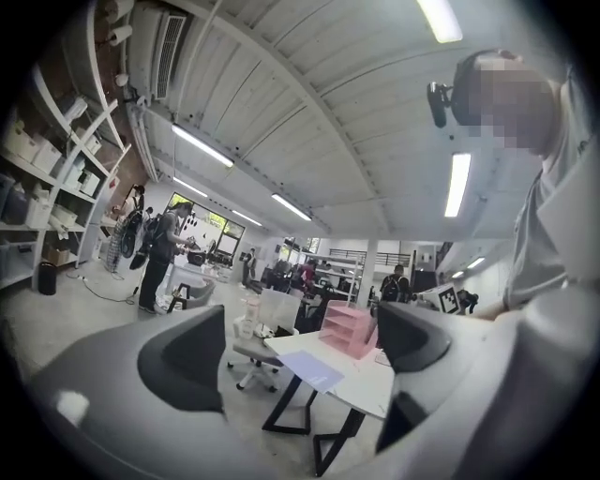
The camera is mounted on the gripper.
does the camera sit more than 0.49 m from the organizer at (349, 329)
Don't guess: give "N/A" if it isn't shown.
yes
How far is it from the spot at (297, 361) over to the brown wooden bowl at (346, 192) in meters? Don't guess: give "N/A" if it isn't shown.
N/A
